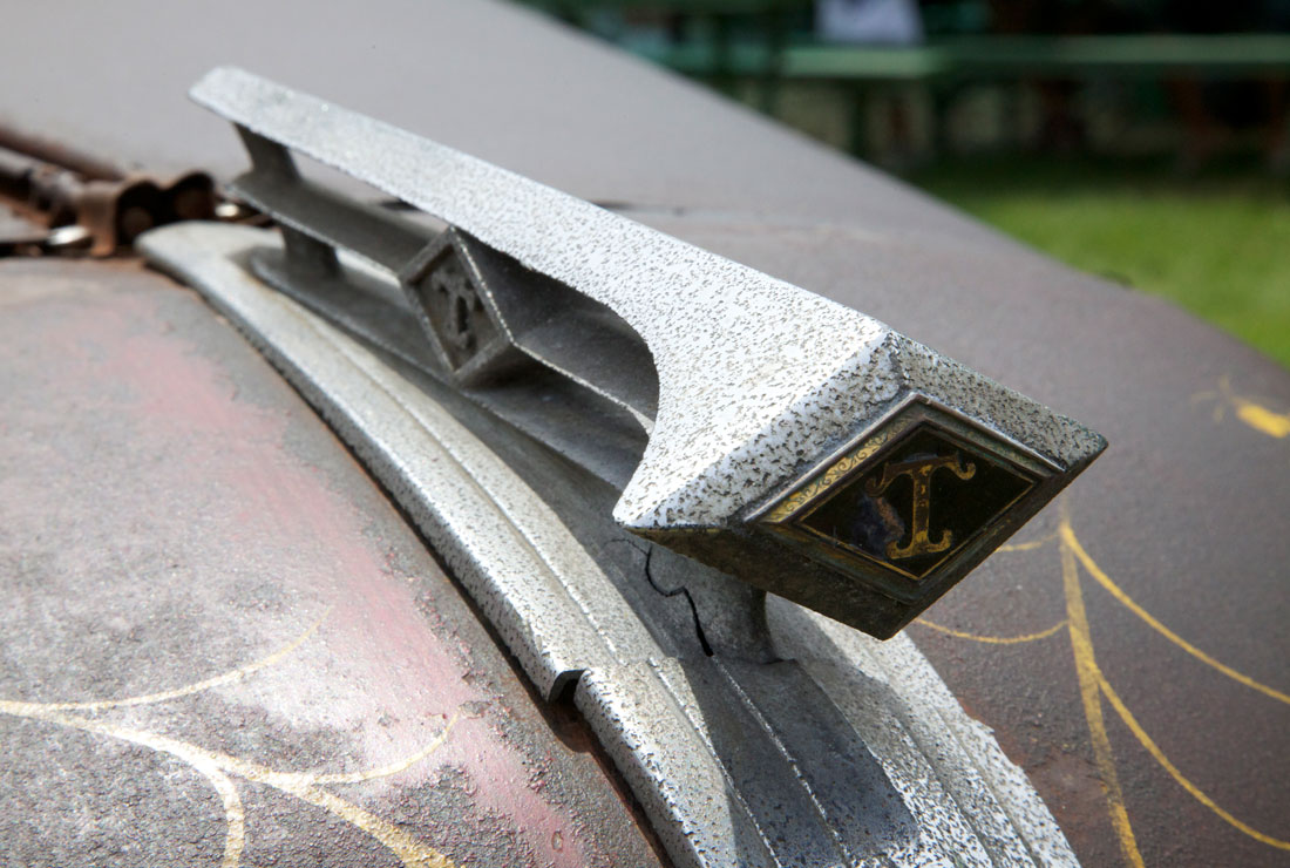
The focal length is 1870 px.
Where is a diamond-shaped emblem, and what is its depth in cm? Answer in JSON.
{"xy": [910, 500], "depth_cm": 35.9}
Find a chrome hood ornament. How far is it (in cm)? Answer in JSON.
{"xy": [663, 365], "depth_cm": 37.6}
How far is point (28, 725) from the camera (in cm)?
39.0
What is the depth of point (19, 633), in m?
0.410
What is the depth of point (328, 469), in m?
0.474
